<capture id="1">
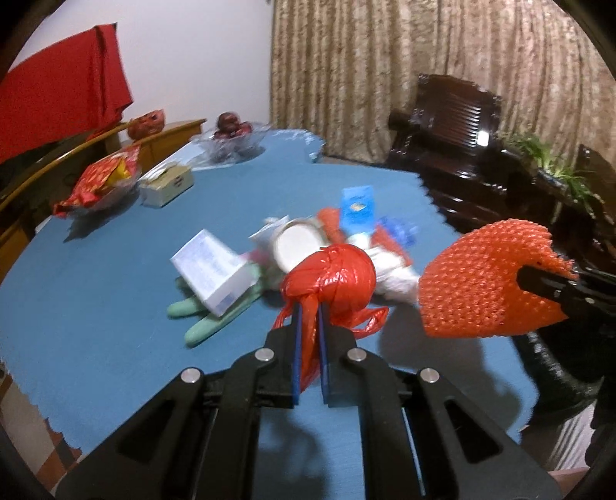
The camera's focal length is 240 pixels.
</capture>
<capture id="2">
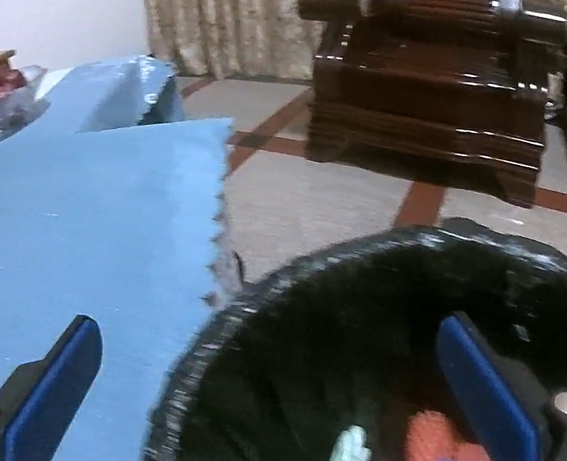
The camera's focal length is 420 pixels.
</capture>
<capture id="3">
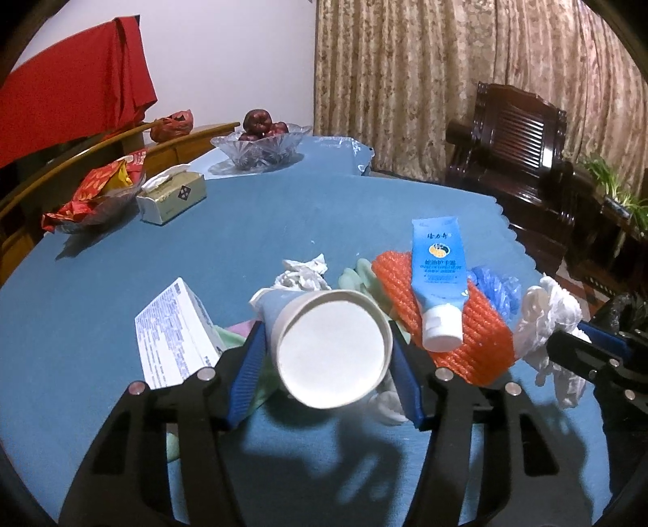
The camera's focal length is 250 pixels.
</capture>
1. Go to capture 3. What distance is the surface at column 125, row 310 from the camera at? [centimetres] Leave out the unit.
21.2
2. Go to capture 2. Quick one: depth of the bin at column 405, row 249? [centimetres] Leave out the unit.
31.1
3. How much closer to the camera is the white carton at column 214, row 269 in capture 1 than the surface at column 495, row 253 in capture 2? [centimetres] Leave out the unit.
6.5
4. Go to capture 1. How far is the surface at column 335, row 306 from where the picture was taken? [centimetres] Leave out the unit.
12.4
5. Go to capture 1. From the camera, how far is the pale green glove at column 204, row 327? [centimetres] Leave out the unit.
21.6
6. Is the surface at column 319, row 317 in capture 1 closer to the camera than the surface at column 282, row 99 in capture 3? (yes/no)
yes
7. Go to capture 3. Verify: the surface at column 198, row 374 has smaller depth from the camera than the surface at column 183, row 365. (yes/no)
yes
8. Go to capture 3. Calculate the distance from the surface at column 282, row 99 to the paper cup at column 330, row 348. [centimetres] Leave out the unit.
233.0
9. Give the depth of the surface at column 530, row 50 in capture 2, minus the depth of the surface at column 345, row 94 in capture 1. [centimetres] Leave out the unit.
-91.1
